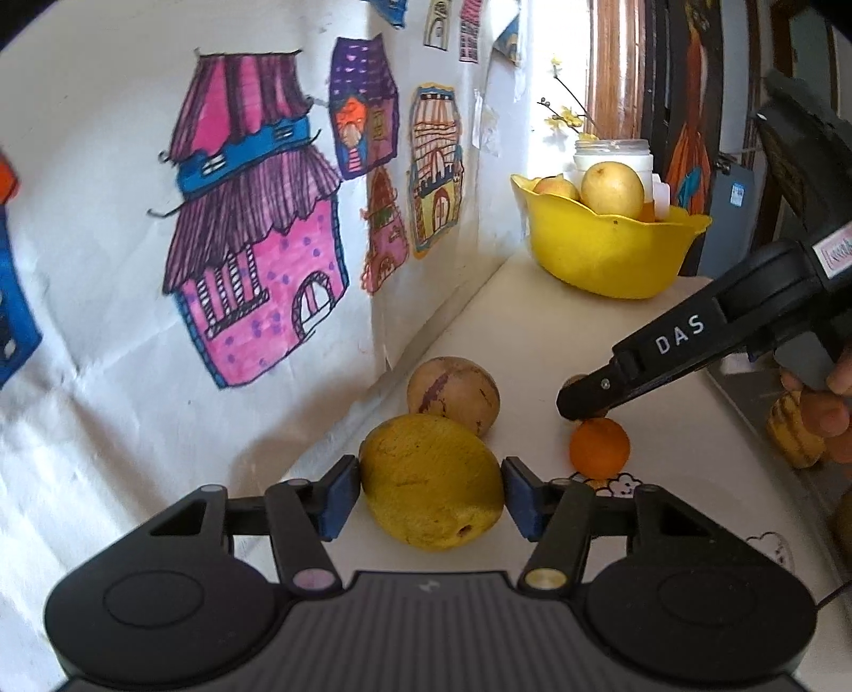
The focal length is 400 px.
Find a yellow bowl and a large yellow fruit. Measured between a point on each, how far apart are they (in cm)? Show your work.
Yellow bowl: pixel (605, 255), depth ~ 32.4 cm
Large yellow fruit: pixel (430, 479), depth ~ 12.8 cm
Difference across the image ~ 21.2 cm
Depth difference = 32.4 - 12.8 = 19.6 cm
Total distance = sqrt(difference across the image**2 + depth difference**2) = sqrt(21.2**2 + 19.6**2) = 28.9 cm
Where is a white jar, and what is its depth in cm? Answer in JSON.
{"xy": [631, 152], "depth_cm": 29.4}
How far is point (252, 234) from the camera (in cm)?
11.4
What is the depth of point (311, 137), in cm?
12.1
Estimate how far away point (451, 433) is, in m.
0.143
